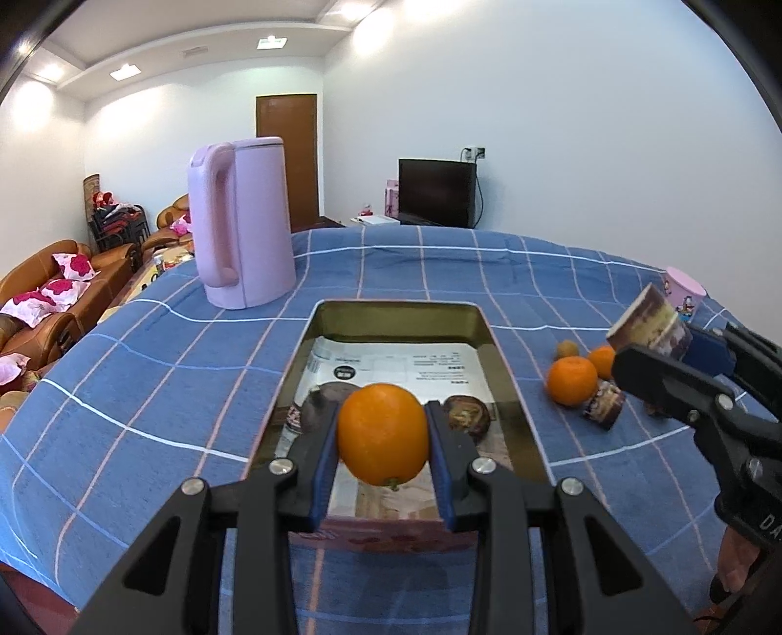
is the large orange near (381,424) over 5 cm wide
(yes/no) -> no
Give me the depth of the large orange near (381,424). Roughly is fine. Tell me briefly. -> The z-distance from the camera to the large orange near (381,424) is 9 cm.
